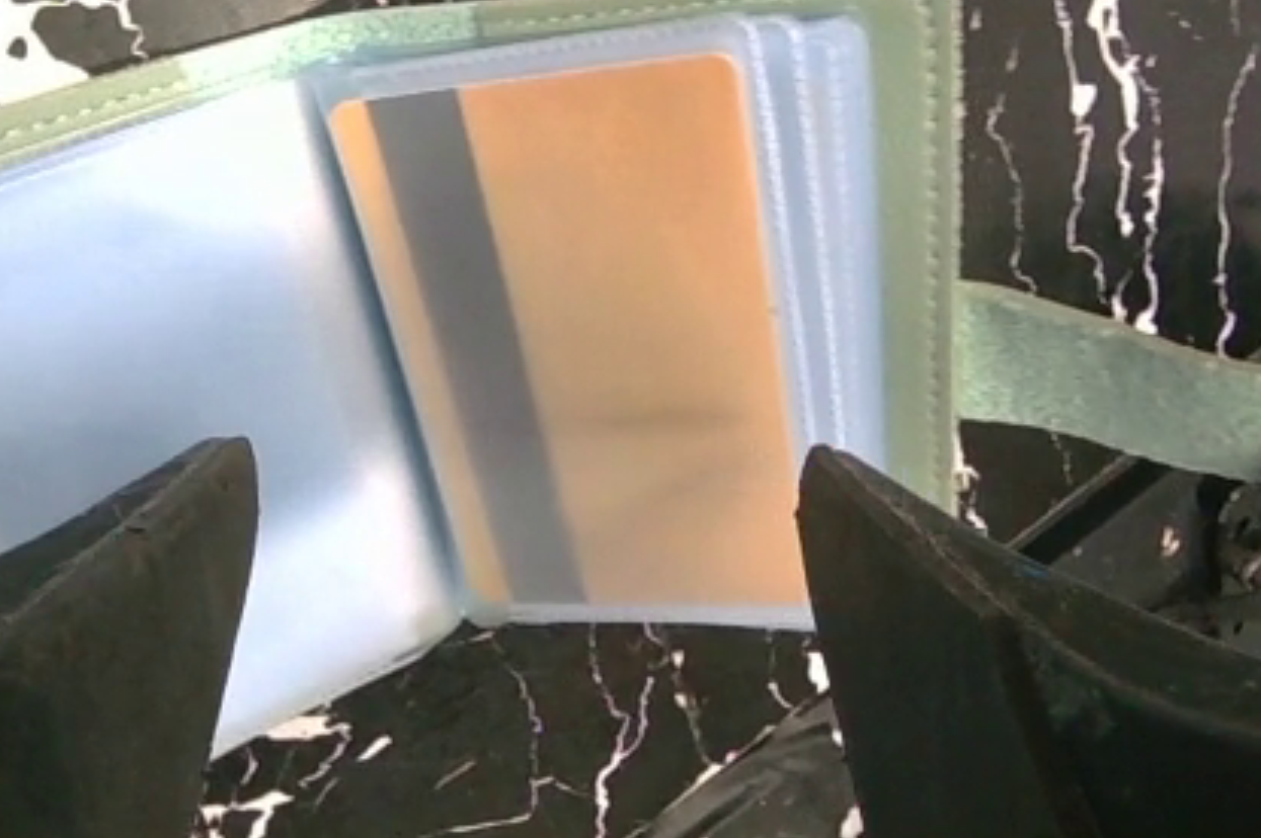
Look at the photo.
**the tan credit card, width
Don't use digits.**
two inches

